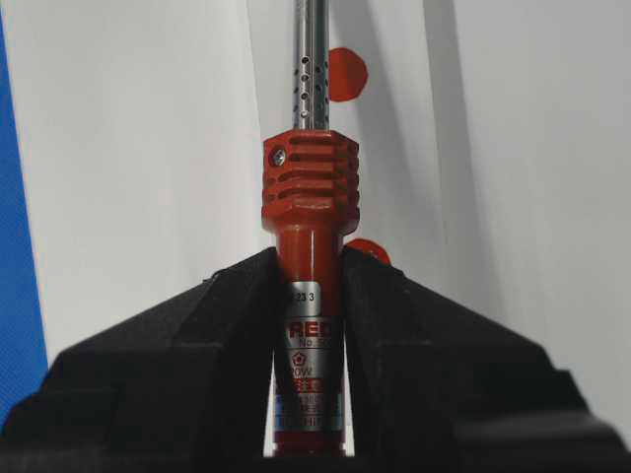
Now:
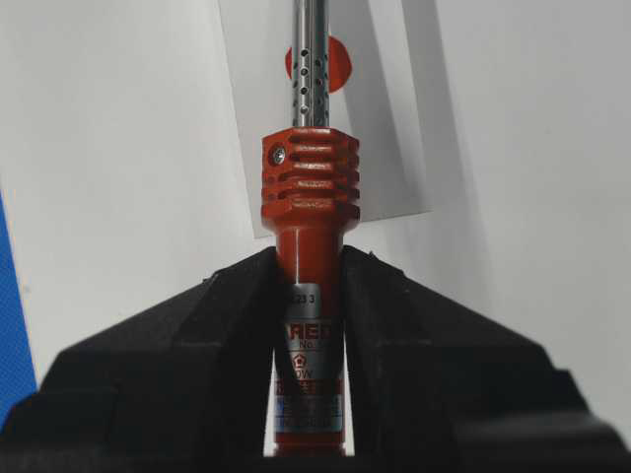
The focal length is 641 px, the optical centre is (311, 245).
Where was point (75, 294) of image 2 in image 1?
hidden
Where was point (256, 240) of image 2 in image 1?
hidden
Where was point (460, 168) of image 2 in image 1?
hidden
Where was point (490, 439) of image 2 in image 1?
on the gripper
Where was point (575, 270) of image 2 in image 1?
hidden
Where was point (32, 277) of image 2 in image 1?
hidden
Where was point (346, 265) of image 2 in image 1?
on the gripper
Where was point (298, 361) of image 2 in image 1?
moved
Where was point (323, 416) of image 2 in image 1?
moved
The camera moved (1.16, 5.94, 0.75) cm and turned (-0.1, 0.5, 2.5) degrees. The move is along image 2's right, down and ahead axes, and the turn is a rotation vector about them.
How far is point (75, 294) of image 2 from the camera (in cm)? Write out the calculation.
Match in image 1: hidden, so can't triangulate
Depth by eye ≈ 21.5 cm
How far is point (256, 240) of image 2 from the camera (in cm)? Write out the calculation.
Match in image 1: hidden, so can't triangulate
Depth by eye ≈ 21.4 cm
